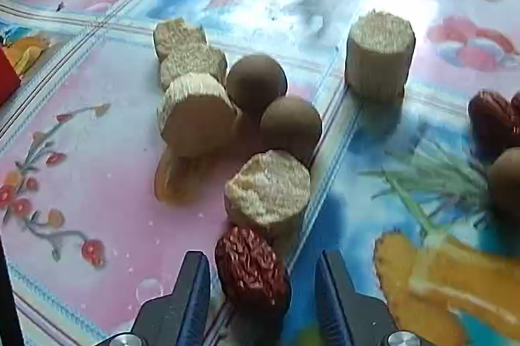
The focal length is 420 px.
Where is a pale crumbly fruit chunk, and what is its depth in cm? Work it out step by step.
Location: (197, 115)
Edges: (174, 80), (213, 150)
Span in pixels = sqrt((213 - 174)**2 + (150 - 80)**2) = 80 px
Actual span ~ 3.0 cm
Depth = focal length * actual span / span in pixels = 420 * 3.0 / 80 = 15.8 cm
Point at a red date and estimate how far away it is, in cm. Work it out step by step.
Location: (253, 276)
Edges: (225, 296), (277, 256)
Span in pixels = sqrt((277 - 225)**2 + (296 - 256)**2) = 66 px
Actual span ~ 1.9 cm
Depth = focal length * actual span / span in pixels = 420 * 1.9 / 66 = 12.1 cm
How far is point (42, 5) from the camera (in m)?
0.26
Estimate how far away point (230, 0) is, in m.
0.22
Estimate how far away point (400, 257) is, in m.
0.13
